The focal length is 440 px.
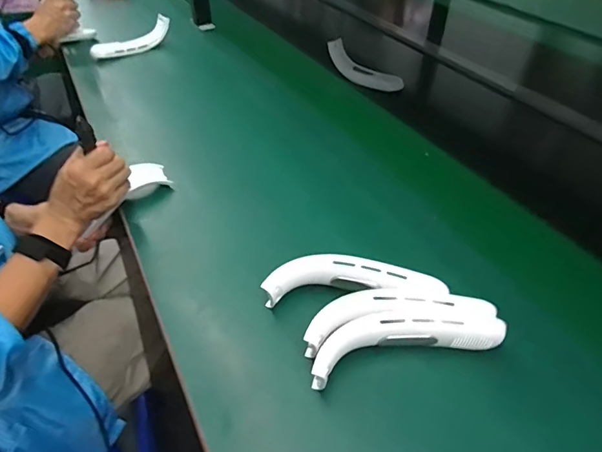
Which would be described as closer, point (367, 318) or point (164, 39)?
point (367, 318)

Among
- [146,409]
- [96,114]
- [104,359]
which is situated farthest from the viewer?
[146,409]

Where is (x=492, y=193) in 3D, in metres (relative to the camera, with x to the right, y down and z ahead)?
(0.372, -0.063, 0.845)

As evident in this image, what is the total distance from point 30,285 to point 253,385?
0.308 m

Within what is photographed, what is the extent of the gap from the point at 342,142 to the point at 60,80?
1010mm

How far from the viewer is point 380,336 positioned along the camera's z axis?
43.9 centimetres

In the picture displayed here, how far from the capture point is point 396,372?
0.450m

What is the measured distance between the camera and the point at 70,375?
0.653m

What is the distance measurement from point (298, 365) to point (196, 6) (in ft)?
3.559

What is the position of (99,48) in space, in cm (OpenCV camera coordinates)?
(-49.1, -43.4, 106.2)

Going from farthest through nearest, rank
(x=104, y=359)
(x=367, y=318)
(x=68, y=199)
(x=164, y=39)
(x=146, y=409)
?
1. (x=164, y=39)
2. (x=146, y=409)
3. (x=104, y=359)
4. (x=68, y=199)
5. (x=367, y=318)

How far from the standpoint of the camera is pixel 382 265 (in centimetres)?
48.7

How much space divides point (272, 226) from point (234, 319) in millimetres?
198

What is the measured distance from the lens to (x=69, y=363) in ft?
2.163

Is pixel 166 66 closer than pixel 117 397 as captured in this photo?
No

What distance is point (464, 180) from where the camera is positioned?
0.867 meters

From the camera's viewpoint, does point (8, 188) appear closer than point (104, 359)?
No

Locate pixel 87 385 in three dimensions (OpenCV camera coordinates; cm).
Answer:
(-33.0, 24.6, 67.3)

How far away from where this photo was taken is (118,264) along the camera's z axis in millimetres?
778

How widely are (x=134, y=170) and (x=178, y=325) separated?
266mm

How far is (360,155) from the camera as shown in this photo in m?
0.935

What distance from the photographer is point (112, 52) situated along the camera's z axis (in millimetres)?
1069

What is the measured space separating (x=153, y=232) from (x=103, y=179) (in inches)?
3.80
